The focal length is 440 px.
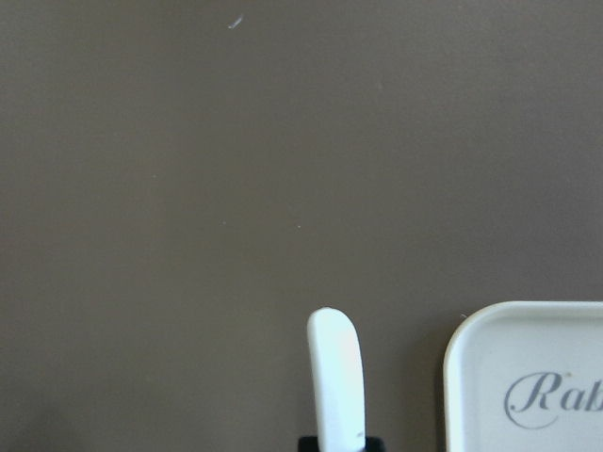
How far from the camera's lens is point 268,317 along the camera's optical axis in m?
0.244

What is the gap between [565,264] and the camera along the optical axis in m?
0.215

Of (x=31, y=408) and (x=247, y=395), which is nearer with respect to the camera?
(x=247, y=395)

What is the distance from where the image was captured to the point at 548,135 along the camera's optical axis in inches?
8.63

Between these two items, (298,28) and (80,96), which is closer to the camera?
(298,28)

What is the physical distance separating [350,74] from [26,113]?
0.211 meters

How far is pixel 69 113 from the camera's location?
0.910ft

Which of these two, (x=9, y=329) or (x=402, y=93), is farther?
(x=9, y=329)

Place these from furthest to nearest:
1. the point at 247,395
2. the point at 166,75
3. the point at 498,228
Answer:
1. the point at 166,75
2. the point at 247,395
3. the point at 498,228

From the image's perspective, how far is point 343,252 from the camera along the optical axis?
0.779 ft

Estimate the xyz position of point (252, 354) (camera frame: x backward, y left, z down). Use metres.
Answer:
(-0.245, 0.028, 0.073)

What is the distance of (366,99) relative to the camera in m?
0.239

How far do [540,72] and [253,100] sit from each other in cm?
15.3

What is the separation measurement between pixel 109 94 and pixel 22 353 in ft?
0.568

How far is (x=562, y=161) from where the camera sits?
8.56 inches

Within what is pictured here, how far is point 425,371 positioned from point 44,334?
0.230 m

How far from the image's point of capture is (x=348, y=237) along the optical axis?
0.237 metres

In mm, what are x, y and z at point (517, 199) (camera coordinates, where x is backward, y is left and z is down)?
(-221, -109, -13)

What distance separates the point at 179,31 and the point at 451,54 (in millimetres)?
160

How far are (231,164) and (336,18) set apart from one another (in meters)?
0.101

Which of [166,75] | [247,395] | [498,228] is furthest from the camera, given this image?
[166,75]

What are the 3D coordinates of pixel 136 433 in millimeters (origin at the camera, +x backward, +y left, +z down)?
(-257, 98, 124)

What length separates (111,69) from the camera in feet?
0.895
